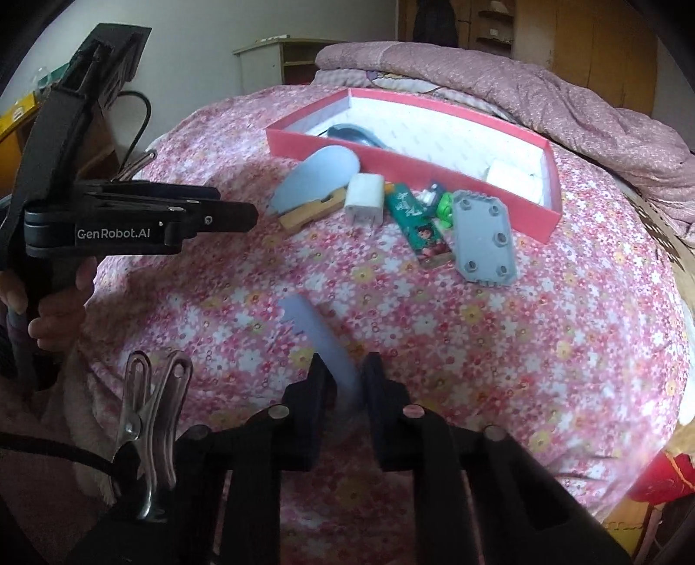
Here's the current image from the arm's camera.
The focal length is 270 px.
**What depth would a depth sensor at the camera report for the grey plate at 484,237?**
Around 6.2 in

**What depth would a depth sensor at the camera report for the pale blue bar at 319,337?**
Around 4.6 in

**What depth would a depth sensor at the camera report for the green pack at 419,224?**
Around 6.6 in

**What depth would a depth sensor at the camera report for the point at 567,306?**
Around 5.4 in

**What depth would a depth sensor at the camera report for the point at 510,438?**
Around 2.4 in

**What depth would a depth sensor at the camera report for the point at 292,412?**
Around 3.1 in

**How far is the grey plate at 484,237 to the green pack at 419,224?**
Around 1.8 in

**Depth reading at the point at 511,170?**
Around 6.1 in

